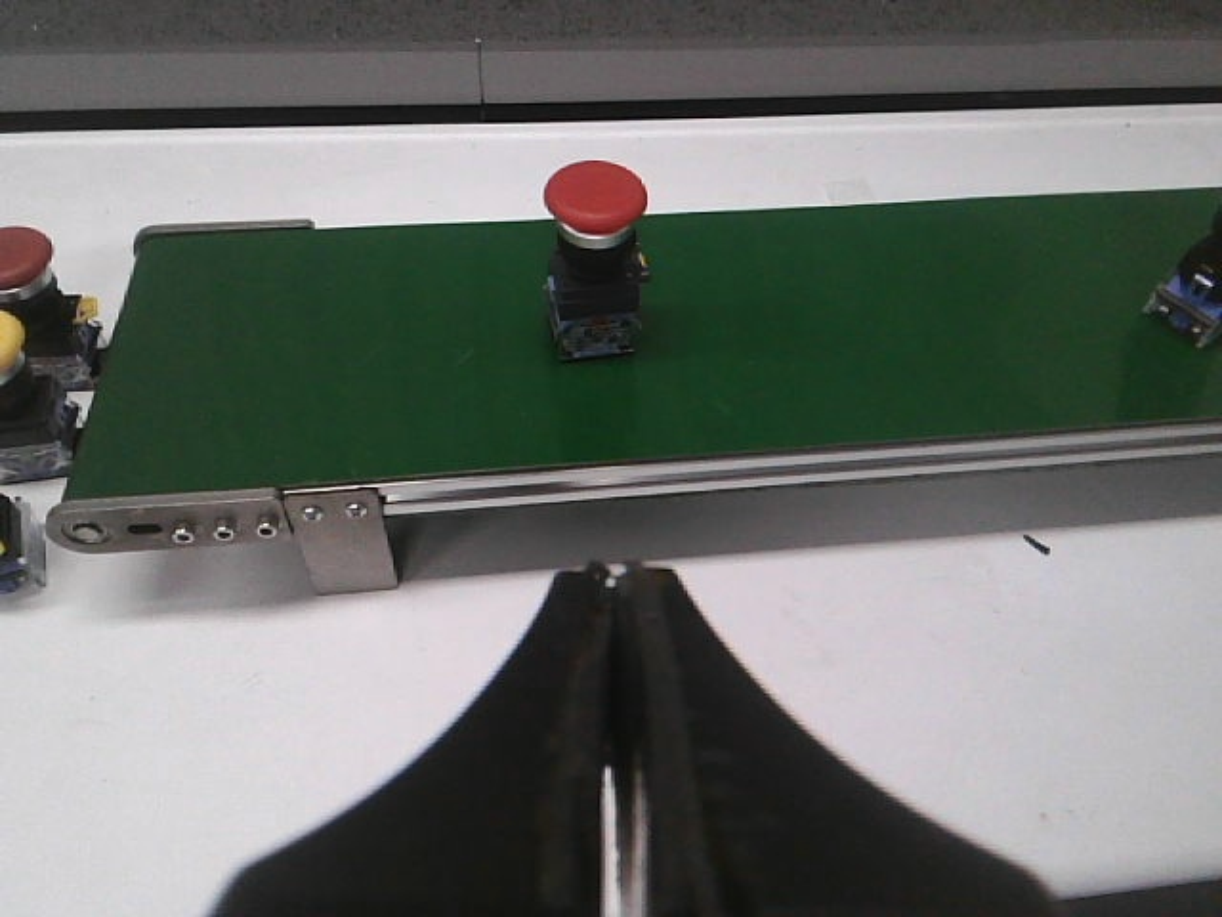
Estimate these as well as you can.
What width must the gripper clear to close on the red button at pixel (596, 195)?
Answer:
Around 3.7 centimetres across.
